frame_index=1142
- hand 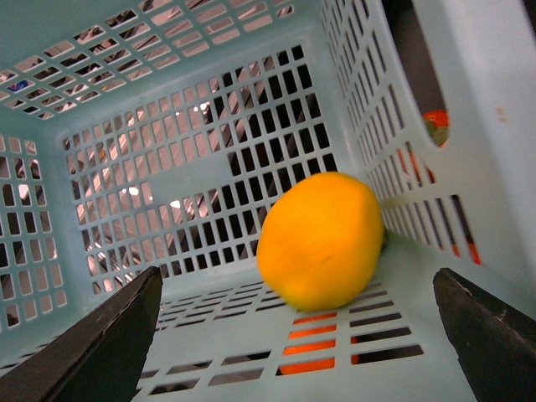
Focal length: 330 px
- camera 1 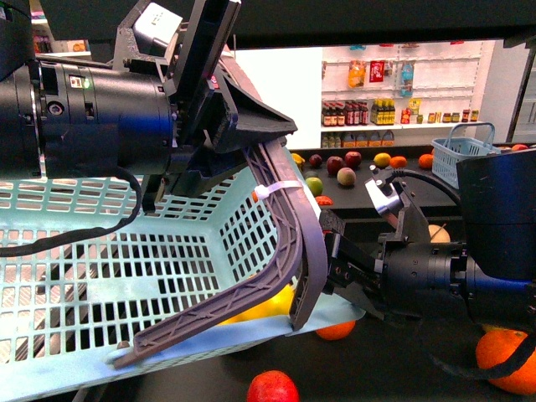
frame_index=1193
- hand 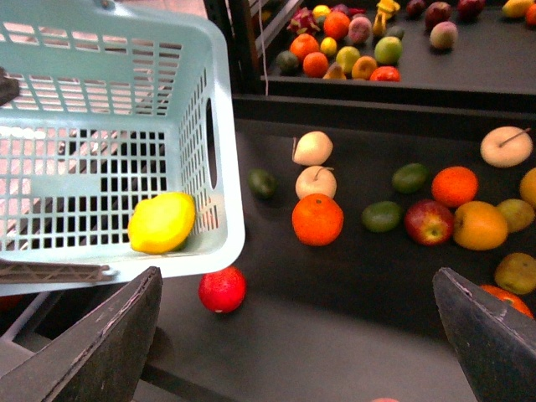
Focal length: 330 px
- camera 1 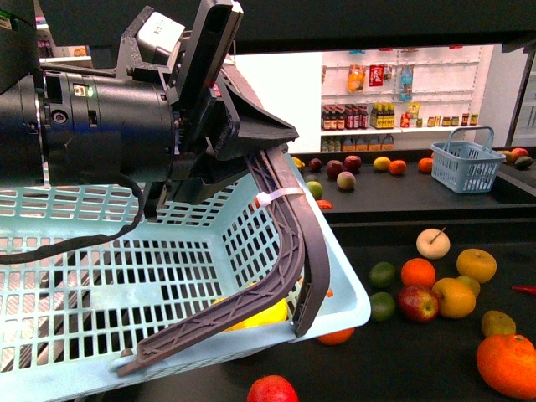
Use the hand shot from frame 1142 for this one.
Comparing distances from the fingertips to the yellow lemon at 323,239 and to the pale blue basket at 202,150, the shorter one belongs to the yellow lemon.
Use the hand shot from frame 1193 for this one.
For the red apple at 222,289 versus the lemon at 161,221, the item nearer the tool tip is the lemon.
